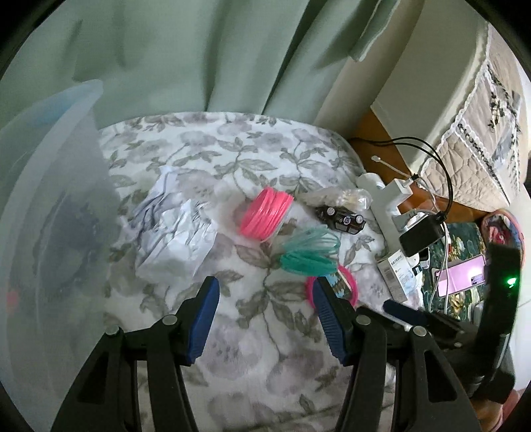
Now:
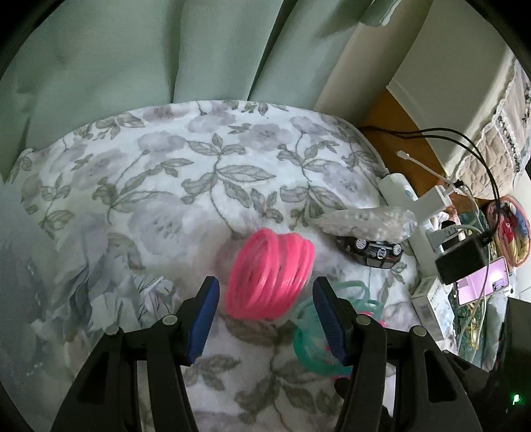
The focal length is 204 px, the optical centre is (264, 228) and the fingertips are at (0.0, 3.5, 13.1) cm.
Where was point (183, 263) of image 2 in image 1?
[212, 212]
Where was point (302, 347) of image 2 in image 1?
[287, 274]
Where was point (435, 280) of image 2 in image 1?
[398, 251]
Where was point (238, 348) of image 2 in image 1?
[242, 266]
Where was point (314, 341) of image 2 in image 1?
[295, 271]
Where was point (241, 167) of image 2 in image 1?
[254, 161]
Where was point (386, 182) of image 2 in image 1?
[361, 179]
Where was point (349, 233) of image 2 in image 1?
[322, 203]
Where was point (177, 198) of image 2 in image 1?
[211, 175]
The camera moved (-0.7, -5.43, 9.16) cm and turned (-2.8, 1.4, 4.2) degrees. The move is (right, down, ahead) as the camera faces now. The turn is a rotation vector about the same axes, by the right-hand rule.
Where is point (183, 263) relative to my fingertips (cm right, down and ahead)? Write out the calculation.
In image 1: (212, 212)
Lens distortion: small
Without the rotation = (212, 212) rotated by (2.8, -1.4, -4.2) degrees = (205, 206)
Parallax in y = 206 − 263 = -57 px
Pixels from centre = 206 − 228 = -22 px
Depth = (focal length × move down − pixels from centre × move ahead) ÷ parallax = (204 × (-5.43) − (-22) × 9.16) ÷ (-57) = (-1107.72 − (-201.52)) ÷ (-57) = -906.2 ÷ (-57) = 15.9 cm
Right of the camera ≈ -6.7 cm
Down from the camera ≈ 2.9 cm
Offset = (right, down, depth) − fingertips = (-6.7, 2.9, 15.9) − (0.0, 3.5, 13.1) = (-6.7, -0.6, 2.8) cm
Between the fingers? no
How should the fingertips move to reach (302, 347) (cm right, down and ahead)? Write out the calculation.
In image 1: (287, 274)
Lens distortion: too large to triangulate
Depth ≈ 11.9 cm
Right of the camera ≈ 2.6 cm
Down from the camera ≈ 8.0 cm
Offset = (right, down, depth) − fingertips = (2.6, 8.0, 11.9) − (0.0, 3.5, 13.1) = (2.6, 4.5, -1.2) cm
Between the fingers? no
